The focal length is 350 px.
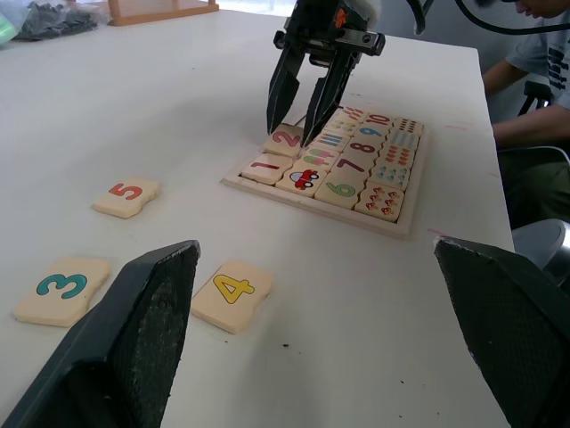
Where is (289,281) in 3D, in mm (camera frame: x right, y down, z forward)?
(1, 34, 177)

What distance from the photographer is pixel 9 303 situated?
0.489 ft

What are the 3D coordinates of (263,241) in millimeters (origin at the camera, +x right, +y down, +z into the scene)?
(-13, 16, 199)

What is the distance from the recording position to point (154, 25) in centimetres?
64.7

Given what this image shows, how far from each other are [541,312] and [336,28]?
0.228 m

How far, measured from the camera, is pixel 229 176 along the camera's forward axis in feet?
0.810

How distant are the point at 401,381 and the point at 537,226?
41.1 centimetres

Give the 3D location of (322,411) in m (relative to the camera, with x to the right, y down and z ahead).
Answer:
(0.013, 0.072, 0.127)

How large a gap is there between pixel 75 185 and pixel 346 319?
7.33 inches

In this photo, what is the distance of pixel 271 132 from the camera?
0.285m

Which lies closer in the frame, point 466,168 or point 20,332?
point 20,332

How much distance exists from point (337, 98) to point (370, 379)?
0.202 metres

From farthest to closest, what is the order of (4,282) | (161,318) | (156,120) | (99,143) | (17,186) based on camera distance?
(156,120) → (99,143) → (17,186) → (4,282) → (161,318)

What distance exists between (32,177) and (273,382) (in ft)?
0.667

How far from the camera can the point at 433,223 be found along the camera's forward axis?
0.229m

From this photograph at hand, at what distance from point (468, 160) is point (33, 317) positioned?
1.077 feet

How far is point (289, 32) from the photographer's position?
0.839ft

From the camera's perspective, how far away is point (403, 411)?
0.423ft

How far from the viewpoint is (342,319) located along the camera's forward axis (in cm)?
16.1

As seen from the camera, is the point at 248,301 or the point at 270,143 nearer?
the point at 248,301

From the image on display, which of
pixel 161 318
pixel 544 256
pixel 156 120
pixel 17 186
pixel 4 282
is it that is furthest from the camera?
pixel 544 256

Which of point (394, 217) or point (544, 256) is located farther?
point (544, 256)

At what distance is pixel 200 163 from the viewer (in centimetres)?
25.9
